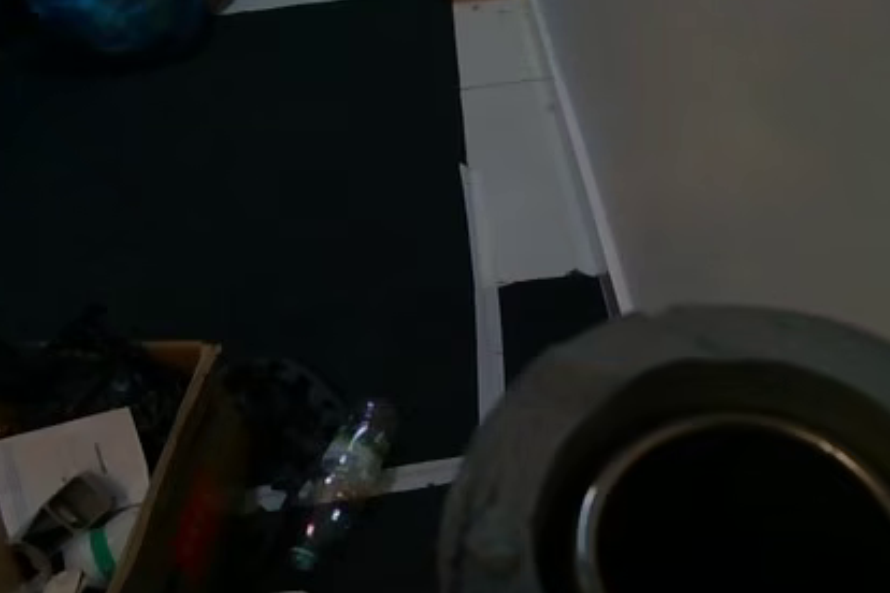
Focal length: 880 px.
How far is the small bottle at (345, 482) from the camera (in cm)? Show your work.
Real size ≈ 19.7 cm
Endpoints: (302, 568), (385, 403)
Size in the image = √((385 − 302)² + (568 − 403)²) = 185 px
Distance = focal length × real size ÷ size in the image = 880 × 19.7 ÷ 185 = 93.7 cm
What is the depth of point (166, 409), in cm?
87.0
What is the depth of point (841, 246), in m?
0.415
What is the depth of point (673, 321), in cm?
8.6
